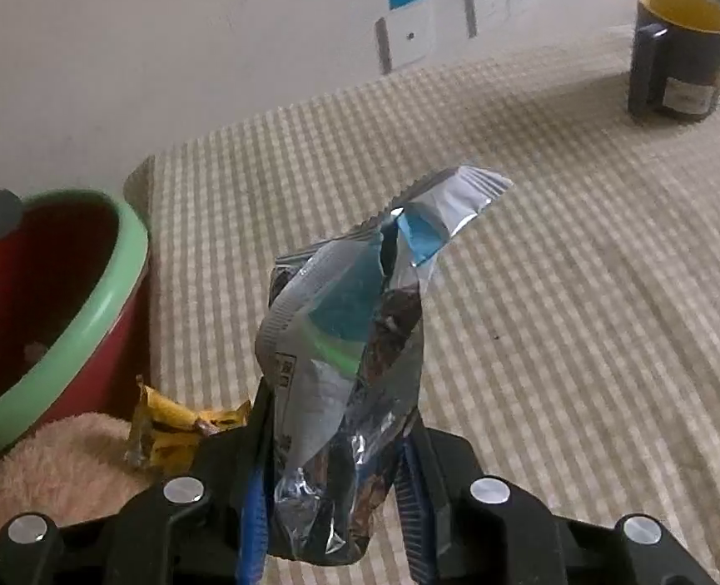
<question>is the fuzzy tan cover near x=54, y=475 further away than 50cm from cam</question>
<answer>nope</answer>
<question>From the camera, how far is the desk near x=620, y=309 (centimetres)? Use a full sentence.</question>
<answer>The range from the camera to the desk near x=620, y=309 is 25cm.</answer>
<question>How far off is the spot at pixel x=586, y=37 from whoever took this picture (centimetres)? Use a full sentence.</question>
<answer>From where the picture was taken, the spot at pixel x=586, y=37 is about 41cm away.</answer>
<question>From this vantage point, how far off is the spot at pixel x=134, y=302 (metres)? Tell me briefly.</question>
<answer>The spot at pixel x=134, y=302 sits 0.30m from the camera.</answer>
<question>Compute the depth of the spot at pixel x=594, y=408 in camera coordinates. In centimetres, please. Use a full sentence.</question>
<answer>The spot at pixel x=594, y=408 has a depth from the camera of 23cm.</answer>
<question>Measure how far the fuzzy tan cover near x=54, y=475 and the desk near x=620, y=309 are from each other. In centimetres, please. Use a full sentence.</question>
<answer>The real-world distance between the fuzzy tan cover near x=54, y=475 and the desk near x=620, y=309 is approximately 31cm.</answer>
